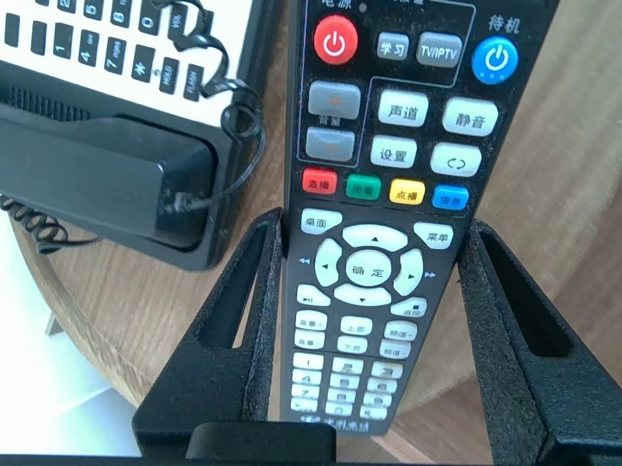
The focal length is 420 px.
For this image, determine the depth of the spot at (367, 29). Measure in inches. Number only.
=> 3.4
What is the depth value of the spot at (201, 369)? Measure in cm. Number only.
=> 7.5
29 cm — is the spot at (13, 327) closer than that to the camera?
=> No.
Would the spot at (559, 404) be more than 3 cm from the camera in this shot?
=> Yes.
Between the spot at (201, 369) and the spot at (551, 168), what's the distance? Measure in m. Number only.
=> 0.143
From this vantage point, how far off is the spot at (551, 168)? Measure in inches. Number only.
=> 6.0
